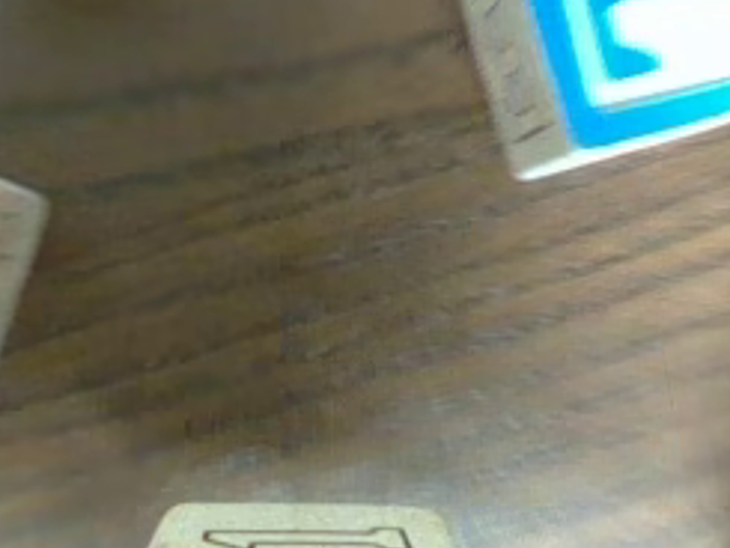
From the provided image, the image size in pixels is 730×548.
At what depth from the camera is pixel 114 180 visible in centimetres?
13.5

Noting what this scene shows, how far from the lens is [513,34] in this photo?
11.8 cm

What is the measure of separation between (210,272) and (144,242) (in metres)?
0.010

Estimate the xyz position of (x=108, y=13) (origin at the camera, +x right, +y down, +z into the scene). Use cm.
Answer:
(-3.7, -3.7, 13.5)

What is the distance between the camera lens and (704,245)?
0.142 meters

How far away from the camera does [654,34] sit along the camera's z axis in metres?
0.110

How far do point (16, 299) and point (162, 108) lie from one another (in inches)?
1.33

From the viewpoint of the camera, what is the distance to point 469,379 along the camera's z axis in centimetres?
13.9

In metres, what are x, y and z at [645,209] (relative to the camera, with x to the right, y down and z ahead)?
(0.039, -0.009, 0.141)

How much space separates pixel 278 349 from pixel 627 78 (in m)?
0.059

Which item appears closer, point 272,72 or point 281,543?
point 281,543

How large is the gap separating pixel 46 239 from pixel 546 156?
0.227ft

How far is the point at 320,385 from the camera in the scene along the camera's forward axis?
0.449 ft

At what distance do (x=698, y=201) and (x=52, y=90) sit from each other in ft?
0.306

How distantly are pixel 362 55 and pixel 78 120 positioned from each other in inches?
1.62

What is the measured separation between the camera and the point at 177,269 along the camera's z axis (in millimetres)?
135

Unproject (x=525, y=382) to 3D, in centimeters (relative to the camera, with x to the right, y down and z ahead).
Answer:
(2.2, 1.5, 13.9)

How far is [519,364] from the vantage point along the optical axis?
0.457 feet

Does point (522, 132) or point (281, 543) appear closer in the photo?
point (281, 543)

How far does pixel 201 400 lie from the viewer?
135mm
